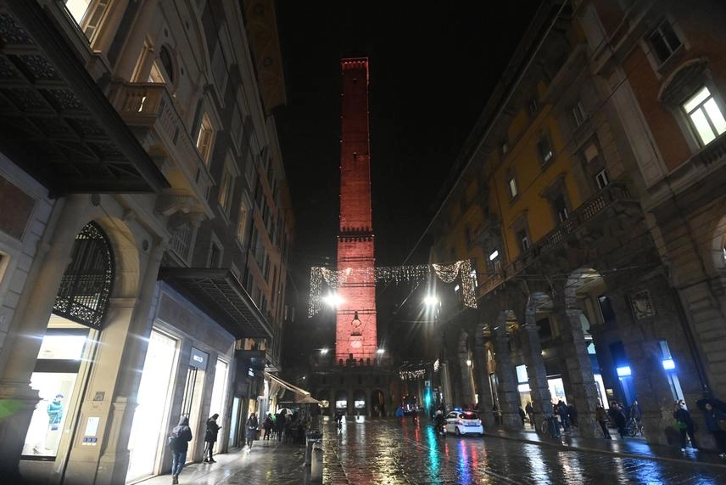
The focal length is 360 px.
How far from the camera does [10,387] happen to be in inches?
205

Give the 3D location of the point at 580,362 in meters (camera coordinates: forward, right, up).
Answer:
(16.73, 10.06, -5.53)

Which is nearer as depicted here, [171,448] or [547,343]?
[171,448]

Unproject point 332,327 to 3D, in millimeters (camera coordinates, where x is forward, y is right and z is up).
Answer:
(71181, -6110, -16750)

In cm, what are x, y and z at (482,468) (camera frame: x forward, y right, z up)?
(1011, 334, -633)

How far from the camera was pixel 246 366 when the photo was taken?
1865 centimetres

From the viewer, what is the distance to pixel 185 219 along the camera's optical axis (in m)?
10.2

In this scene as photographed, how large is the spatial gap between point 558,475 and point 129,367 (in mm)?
10497

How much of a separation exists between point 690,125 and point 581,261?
6477 millimetres

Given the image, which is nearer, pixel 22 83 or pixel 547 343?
pixel 22 83

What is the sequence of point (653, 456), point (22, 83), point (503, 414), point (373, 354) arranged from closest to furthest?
point (22, 83) < point (653, 456) < point (503, 414) < point (373, 354)

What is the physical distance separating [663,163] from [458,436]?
16678 mm

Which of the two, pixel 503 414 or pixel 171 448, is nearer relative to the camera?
pixel 171 448

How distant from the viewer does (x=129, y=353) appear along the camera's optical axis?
8.12 meters

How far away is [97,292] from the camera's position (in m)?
8.07

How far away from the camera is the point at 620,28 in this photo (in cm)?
1533

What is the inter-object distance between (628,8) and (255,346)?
23298 mm

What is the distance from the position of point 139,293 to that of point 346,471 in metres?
7.41

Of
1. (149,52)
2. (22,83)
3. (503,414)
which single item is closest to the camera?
(22,83)

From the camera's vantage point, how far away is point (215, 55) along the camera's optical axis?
527 inches

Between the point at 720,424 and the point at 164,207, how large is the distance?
17.0 meters

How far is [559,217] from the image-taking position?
1975 centimetres

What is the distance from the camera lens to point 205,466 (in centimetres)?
1135
